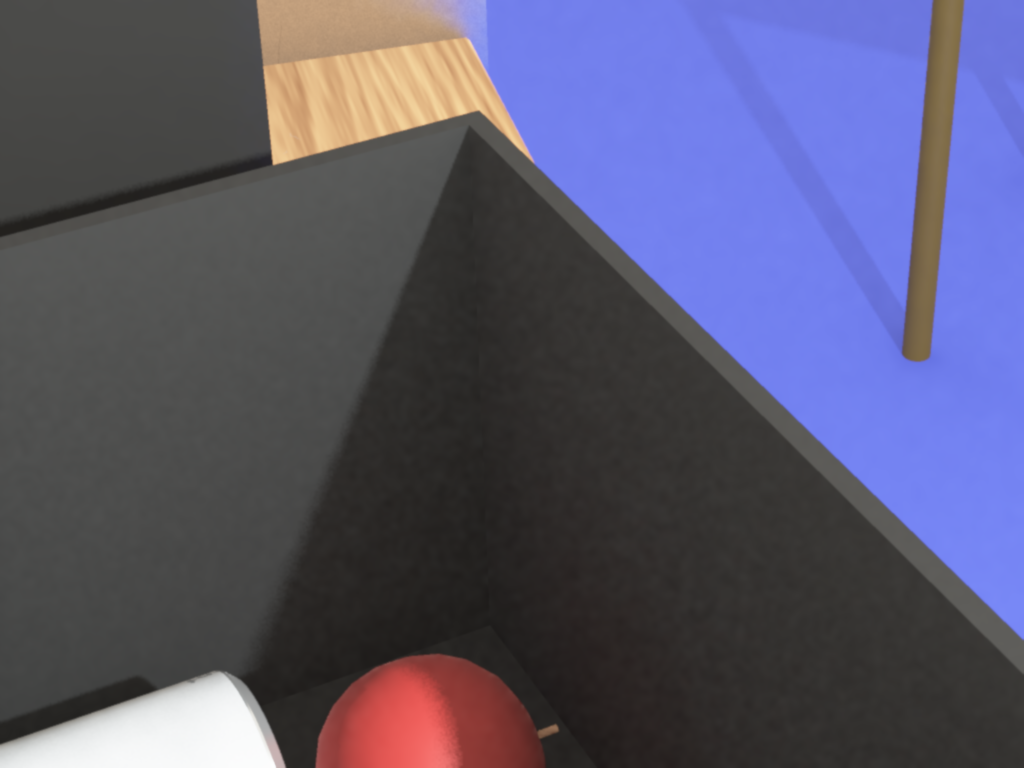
**Estimate depth: the spot at pixel (x=497, y=571). Tell me briefly.**
85.9 centimeters from the camera.

**Estimate depth: the spot at pixel (x=577, y=595). Tell me briefly.**
79.1 centimeters from the camera.

**Estimate depth: the spot at pixel (x=679, y=385). Tell me briefly.**
66.8 centimeters from the camera.

**Estimate depth: the spot at pixel (x=227, y=638). Tell me briefly.**
82.7 centimeters from the camera.

**Estimate depth: the spot at pixel (x=616, y=551). Tell me briefly.**
74.8 centimeters from the camera.

**Estimate depth: the spot at pixel (x=706, y=79). Tell me briefly.**
274.0 centimeters from the camera.

**Estimate the distance from the camera to the spot at pixel (x=562, y=319). Tell me briefly.**
The depth is 73.3 centimeters.

